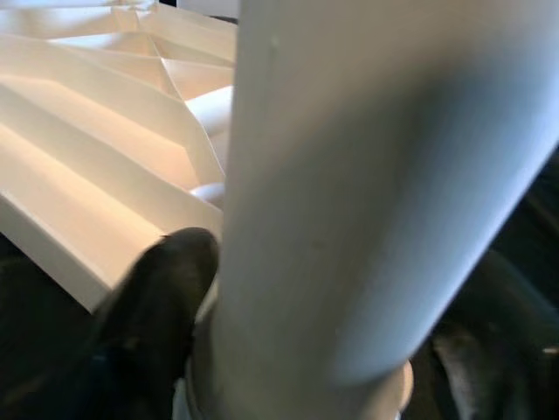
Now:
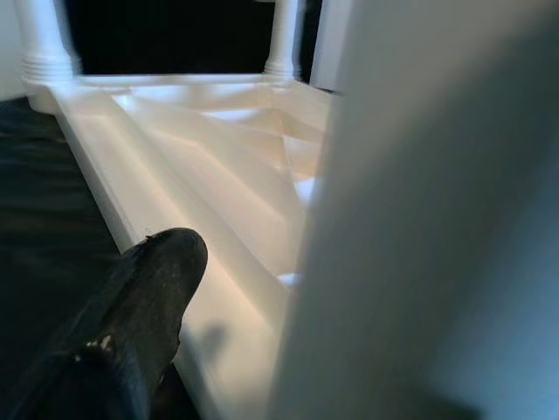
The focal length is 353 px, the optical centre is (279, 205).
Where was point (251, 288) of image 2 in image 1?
[165, 208]
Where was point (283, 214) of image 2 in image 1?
[180, 135]
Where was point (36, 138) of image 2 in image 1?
out of view
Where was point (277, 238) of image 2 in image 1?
[180, 157]
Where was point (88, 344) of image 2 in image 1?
on the gripper
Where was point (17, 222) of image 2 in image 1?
out of view
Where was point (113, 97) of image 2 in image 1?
out of view
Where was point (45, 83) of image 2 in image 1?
out of view
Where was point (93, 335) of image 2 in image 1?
on the gripper
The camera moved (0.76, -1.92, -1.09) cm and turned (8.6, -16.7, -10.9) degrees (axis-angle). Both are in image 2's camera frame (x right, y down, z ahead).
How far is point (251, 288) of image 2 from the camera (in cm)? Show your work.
In image 1: (165, 208)
Lens distortion: small
Corrected for the turn = (165, 208) rotated by (-8.6, 16.7, 10.9) degrees = (267, 249)
Parallax in y = 249 - 288 = -39 px
Pixels from centre = 249 - 205 = 44 px
Depth = (focal length × move down - pixels from centre × move ahead) / parallax = (353 × (-1.92) - 44 × (-1.09)) / (-39) = (-677.76 - (-47.96)) / (-39) = -629.8 / (-39) = 16.1 cm
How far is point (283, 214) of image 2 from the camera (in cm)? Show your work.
In image 1: (180, 135)
Lens distortion: small
Corrected for the turn = (180, 135) rotated by (-8.6, 16.7, 10.9) degrees = (295, 183)
Parallax in y = 183 - 214 = -31 px
Pixels from centre = 183 - 205 = -22 px
Depth = (focal length × move down - pixels from centre × move ahead) / parallax = (353 × (-1.92) - (-22) × (-1.09)) / (-31) = (-677.76 - 23.98) / (-31) = -701.74 / (-31) = 22.6 cm
